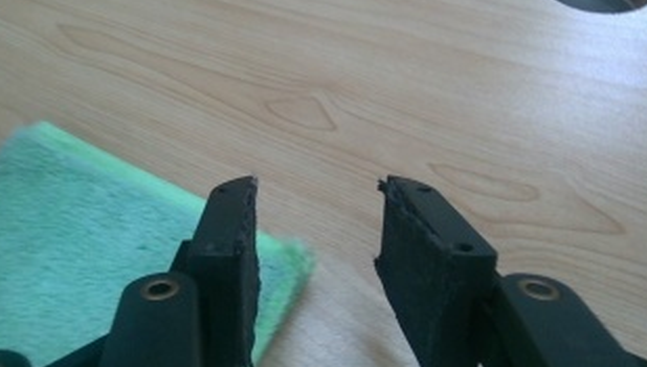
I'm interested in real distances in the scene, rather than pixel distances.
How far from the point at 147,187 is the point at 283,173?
1.94 inches

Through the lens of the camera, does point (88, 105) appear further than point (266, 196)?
Yes

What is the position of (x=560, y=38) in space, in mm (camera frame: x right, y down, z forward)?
(100, -62, 203)

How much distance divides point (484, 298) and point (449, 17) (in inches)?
6.66

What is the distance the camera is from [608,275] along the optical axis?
0.471 ft

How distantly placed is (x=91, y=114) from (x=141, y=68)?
0.03 metres

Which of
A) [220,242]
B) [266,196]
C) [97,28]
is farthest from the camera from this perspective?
[97,28]

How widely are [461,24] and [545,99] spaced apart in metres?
0.05

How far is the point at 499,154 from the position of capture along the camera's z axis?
170 mm

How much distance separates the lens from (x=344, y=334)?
13.4 centimetres

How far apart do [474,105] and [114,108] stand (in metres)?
0.15

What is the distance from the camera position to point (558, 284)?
0.07 metres

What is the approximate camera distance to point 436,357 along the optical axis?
0.08m

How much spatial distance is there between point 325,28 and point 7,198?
150 mm

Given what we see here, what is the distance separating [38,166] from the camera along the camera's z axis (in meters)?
0.16

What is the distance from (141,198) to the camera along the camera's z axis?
155 millimetres

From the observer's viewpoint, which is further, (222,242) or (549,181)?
(549,181)

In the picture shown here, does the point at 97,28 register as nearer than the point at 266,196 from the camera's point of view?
No

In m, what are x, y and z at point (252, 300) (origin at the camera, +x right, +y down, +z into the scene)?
(-0.014, 0.022, 0.085)

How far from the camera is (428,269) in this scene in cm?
8.3

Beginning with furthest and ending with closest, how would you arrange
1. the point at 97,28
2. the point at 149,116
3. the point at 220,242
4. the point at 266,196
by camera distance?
the point at 97,28
the point at 149,116
the point at 266,196
the point at 220,242

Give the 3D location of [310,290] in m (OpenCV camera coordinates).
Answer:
(-0.004, 0.033, 0.141)

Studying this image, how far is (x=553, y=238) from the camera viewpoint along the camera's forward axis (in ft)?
0.49
